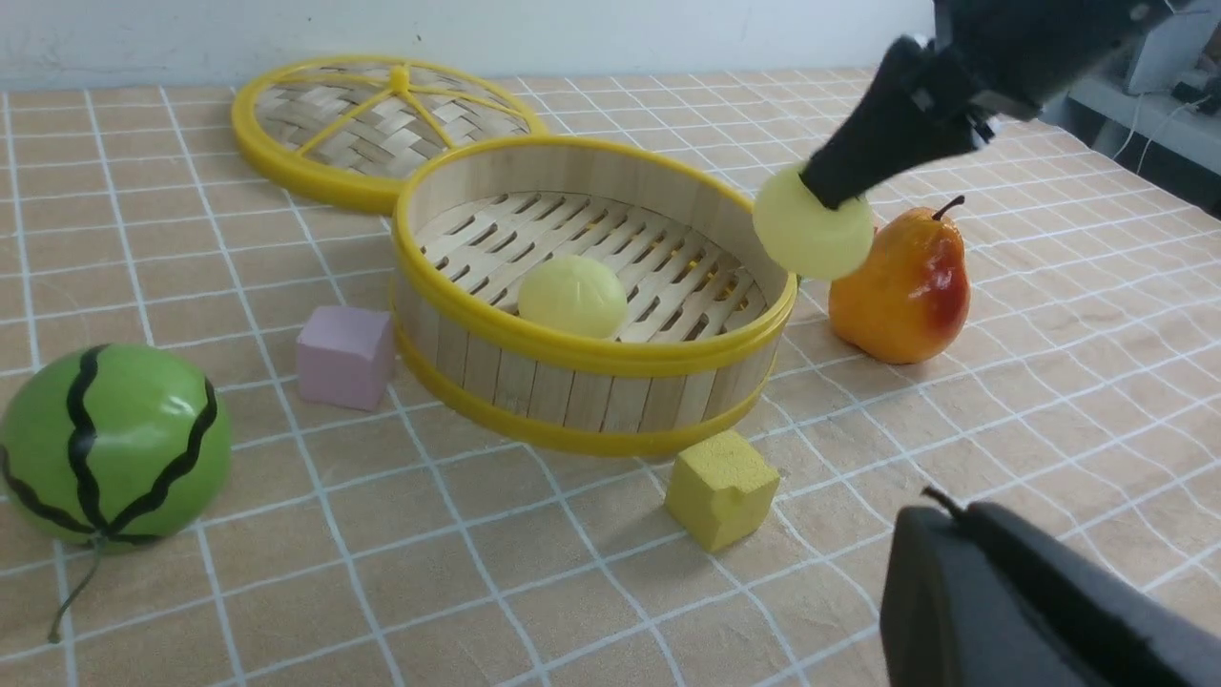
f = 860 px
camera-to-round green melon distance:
290 mm.
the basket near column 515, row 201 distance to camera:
546 mm.
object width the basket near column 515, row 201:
192 mm.
